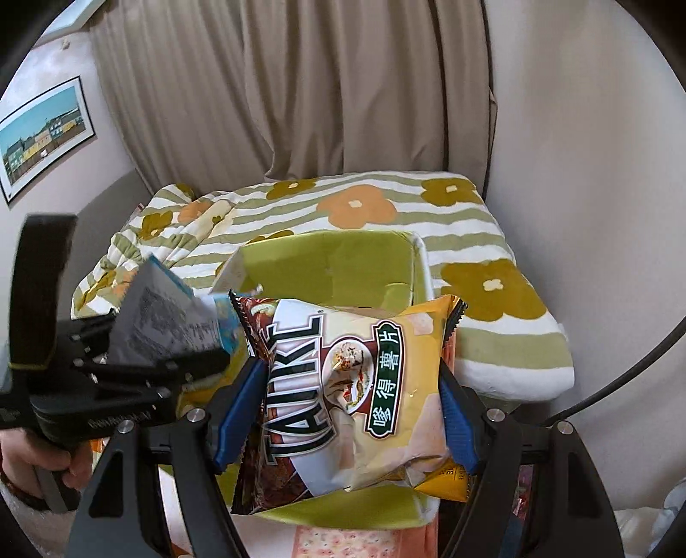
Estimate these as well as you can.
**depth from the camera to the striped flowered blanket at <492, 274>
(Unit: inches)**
About 22.7 in.

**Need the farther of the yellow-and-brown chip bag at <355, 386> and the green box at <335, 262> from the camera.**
The green box.

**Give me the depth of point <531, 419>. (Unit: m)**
About 0.479 m.

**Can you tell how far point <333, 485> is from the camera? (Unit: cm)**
About 8.1 cm.

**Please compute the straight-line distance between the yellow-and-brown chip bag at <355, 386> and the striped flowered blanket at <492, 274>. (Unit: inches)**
About 24.4 in.

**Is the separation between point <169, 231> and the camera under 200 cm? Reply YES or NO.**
YES.

